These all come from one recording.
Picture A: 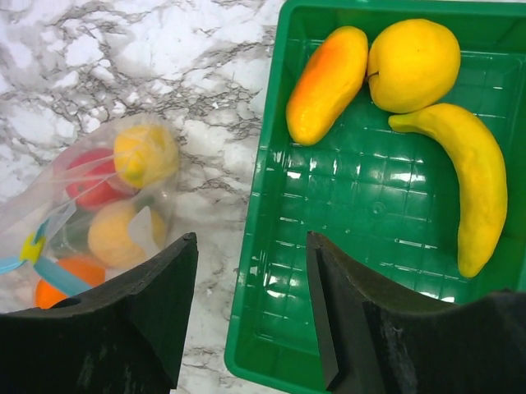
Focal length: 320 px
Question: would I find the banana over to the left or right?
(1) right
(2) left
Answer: (1) right

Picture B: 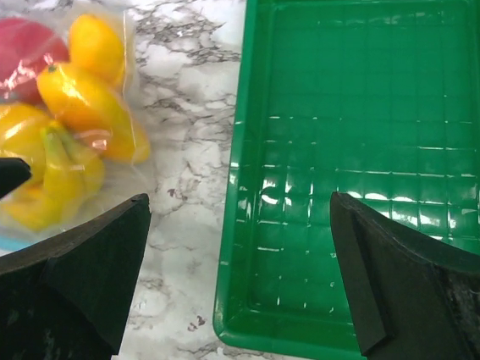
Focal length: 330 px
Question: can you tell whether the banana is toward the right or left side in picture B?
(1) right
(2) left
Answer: (2) left

